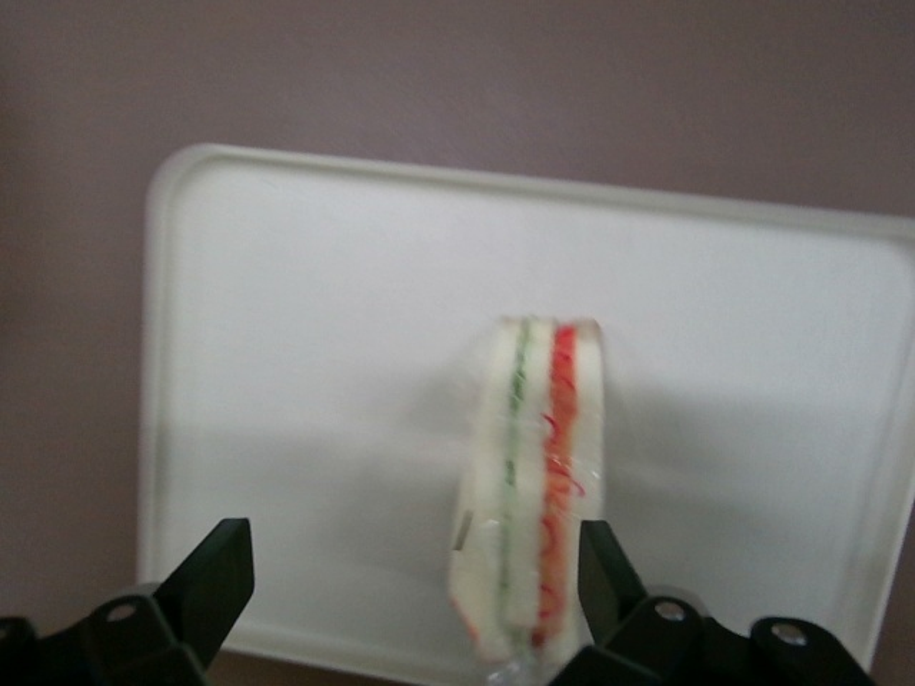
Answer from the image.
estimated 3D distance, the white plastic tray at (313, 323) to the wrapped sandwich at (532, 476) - 136 mm
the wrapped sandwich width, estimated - 57 mm
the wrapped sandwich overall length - 149 mm
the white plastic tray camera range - 285 mm
